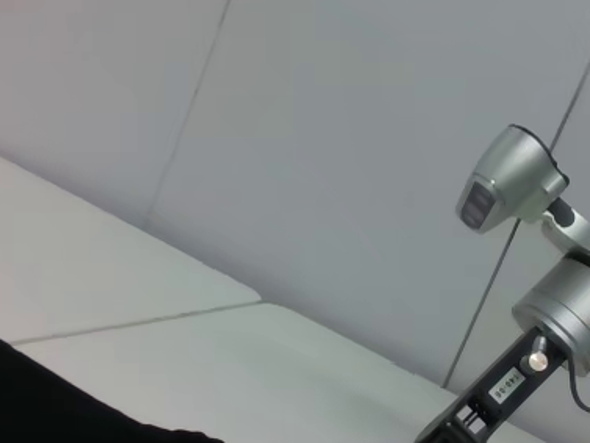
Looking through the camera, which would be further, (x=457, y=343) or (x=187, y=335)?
(x=457, y=343)

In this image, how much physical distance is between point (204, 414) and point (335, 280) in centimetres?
33.8

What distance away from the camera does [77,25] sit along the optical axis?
1.039m

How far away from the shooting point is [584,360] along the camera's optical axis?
1.693 ft

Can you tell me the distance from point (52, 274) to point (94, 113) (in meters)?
0.312

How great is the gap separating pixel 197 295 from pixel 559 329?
0.430 meters

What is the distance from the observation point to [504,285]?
87.4cm

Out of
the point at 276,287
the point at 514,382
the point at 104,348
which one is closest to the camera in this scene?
the point at 514,382

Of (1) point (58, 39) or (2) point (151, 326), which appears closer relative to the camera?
(2) point (151, 326)

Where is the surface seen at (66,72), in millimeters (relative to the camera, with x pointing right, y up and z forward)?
(-248, 162, 1048)

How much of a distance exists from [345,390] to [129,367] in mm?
203

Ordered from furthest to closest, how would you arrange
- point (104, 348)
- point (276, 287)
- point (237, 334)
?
point (276, 287)
point (237, 334)
point (104, 348)

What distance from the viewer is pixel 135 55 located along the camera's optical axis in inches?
40.09

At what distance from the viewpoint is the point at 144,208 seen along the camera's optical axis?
3.354 feet

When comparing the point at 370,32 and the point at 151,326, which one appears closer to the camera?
the point at 151,326

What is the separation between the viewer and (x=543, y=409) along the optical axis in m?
0.868

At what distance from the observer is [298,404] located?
70.6 cm

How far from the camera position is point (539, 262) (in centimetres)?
86.1

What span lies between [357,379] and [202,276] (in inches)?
8.03

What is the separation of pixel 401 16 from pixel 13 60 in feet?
1.451

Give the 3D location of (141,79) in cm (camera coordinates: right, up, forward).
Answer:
(-16.2, 15.1, 101.6)

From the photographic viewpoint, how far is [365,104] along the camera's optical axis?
92.5 cm

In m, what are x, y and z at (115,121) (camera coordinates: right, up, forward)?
(-0.193, 0.108, 1.031)
